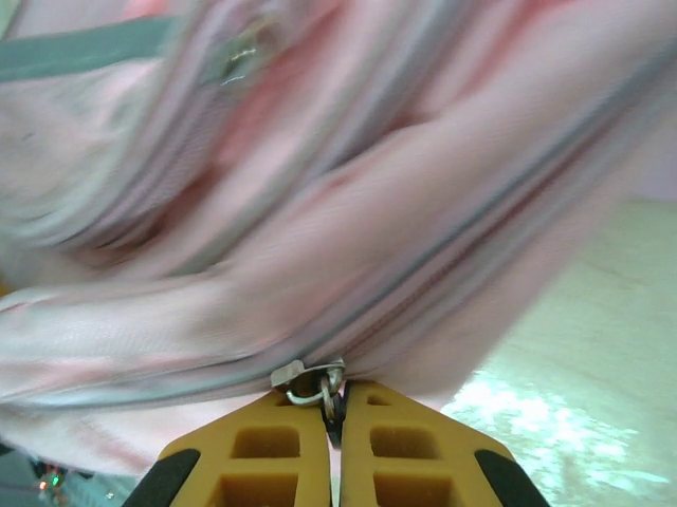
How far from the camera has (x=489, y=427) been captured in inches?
8.09

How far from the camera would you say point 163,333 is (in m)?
0.087

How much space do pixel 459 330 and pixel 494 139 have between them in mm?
44

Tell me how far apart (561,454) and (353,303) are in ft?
0.539

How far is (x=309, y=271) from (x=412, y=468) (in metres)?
0.042

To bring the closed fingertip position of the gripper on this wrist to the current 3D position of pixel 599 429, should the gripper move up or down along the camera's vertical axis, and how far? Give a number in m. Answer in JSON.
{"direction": "down", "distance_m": 0.043}

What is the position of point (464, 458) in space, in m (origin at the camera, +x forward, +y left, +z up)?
(0.061, -0.018, -0.031)

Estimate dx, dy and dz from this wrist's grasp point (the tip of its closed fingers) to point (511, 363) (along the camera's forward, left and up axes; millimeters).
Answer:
(103, -81, -18)

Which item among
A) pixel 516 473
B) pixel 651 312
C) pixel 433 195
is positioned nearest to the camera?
pixel 516 473

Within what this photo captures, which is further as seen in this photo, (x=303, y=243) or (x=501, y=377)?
(x=501, y=377)

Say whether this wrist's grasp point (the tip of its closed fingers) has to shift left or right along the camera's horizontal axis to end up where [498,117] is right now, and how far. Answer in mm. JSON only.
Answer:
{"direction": "right", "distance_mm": 31}

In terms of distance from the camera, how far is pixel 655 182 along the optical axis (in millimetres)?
162

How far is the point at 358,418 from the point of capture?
7.3 cm

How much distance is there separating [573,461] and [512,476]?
167mm

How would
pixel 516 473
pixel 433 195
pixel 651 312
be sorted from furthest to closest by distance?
pixel 651 312 > pixel 433 195 > pixel 516 473

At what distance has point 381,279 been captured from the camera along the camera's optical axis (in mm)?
88

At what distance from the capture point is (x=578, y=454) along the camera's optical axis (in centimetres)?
18.6

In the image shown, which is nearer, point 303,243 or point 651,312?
point 303,243

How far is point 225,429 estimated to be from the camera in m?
0.069

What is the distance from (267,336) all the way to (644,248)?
16.0 centimetres

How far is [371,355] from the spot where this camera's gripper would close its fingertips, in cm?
1.4

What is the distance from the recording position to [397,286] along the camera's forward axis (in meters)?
0.089

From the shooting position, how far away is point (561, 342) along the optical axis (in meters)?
0.185

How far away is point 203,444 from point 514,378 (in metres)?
0.171

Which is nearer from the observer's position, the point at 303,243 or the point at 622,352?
the point at 303,243

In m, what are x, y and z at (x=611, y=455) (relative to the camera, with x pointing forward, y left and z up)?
(0.179, -0.119, -0.089)

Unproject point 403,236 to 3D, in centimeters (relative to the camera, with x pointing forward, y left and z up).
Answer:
(8.6, -1.3, 0.3)
